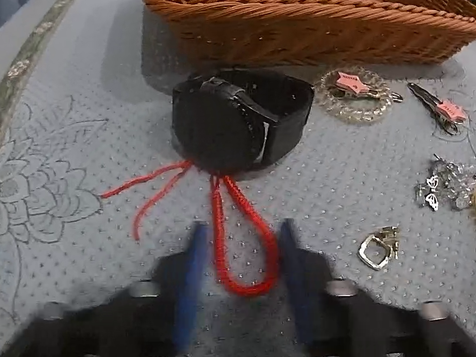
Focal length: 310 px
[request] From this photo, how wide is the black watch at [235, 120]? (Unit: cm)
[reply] 6.3 cm.
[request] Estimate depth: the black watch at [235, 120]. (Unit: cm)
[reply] 12.8 cm.
